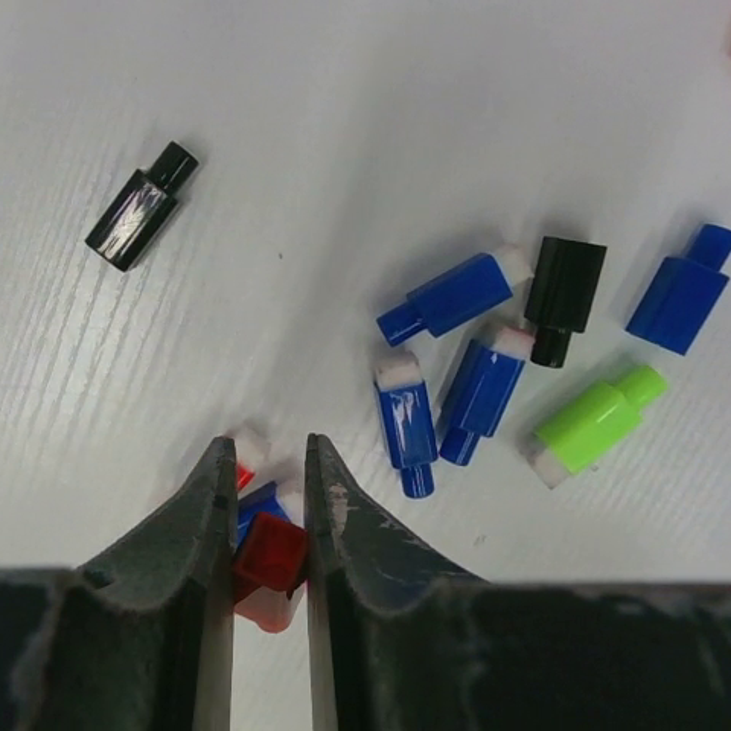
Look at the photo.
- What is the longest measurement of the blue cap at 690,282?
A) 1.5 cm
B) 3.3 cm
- B
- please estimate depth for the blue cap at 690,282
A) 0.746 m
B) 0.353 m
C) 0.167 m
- C
